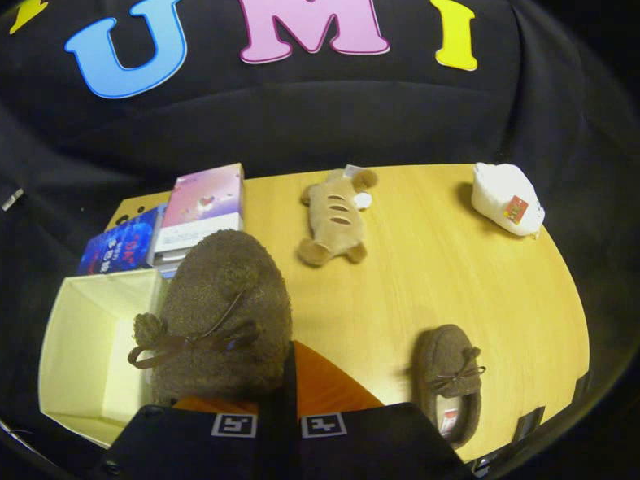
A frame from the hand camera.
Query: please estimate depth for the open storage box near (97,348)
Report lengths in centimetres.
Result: 29.3 cm
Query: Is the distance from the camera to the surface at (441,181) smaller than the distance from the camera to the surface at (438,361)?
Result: no
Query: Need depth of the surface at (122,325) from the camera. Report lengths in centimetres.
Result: 36.5 cm
